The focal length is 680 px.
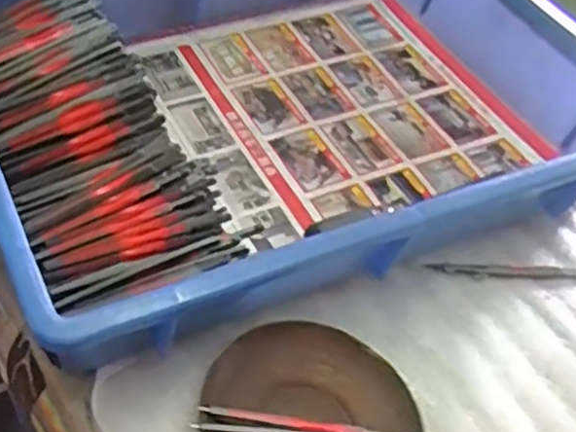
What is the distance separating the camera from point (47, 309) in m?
0.302

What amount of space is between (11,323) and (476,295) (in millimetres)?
290

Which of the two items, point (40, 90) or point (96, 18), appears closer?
point (40, 90)

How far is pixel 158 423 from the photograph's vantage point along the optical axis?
0.347 metres

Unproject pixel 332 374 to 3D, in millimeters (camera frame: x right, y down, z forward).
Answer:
(23, 89, 395)

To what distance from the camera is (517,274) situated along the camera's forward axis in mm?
482

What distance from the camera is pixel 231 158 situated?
490mm

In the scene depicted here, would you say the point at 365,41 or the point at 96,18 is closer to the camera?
the point at 96,18

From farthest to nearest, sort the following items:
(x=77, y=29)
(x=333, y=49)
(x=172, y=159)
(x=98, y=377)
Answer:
(x=333, y=49) → (x=77, y=29) → (x=172, y=159) → (x=98, y=377)

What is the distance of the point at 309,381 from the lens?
15.35 inches

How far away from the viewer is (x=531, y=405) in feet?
1.395

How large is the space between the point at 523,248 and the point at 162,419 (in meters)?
0.277

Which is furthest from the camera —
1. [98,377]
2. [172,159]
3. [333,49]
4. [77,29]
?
[333,49]

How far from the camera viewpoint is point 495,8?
585 millimetres

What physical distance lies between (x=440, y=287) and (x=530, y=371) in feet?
0.225

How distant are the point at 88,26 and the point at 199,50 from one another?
121 millimetres

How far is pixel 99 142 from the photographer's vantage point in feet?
1.307

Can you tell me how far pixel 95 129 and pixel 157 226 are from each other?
7.7 centimetres

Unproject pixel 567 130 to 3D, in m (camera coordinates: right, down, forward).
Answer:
(0.195, -0.061, 0.544)

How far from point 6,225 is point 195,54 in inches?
10.40

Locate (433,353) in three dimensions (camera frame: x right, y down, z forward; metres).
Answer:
(0.082, 0.081, 0.425)

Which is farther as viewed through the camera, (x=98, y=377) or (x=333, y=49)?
(x=333, y=49)

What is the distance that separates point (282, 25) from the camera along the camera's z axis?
1.952ft
